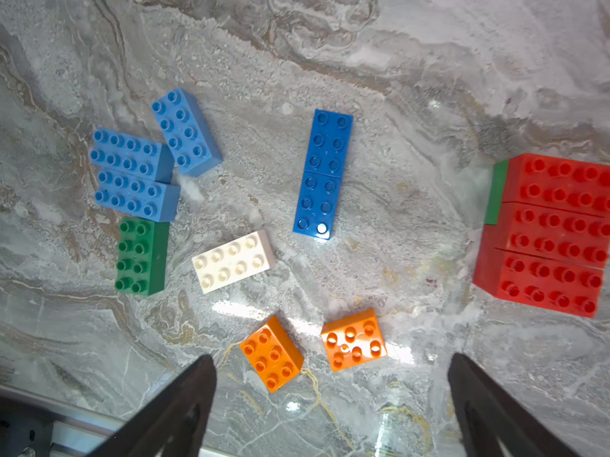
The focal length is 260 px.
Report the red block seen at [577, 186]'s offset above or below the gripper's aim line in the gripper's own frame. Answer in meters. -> Up by 0.031 m
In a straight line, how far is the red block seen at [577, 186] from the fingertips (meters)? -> Around 0.198 m
